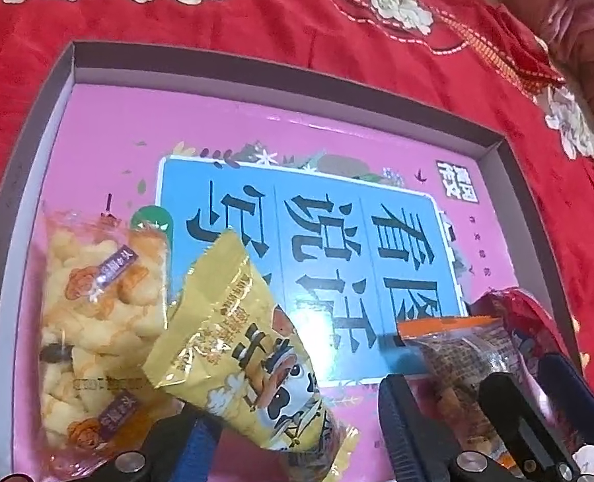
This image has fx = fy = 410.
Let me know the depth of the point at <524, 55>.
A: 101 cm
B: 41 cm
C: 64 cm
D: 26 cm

B

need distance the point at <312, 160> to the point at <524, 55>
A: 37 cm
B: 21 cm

A

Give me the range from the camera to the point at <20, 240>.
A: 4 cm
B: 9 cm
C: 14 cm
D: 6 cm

C

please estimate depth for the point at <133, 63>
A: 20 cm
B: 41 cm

A

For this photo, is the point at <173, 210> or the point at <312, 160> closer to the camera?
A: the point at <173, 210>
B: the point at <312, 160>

A

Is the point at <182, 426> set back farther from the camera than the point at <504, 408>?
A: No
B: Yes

A

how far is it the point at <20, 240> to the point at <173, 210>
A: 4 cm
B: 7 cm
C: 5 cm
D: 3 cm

B

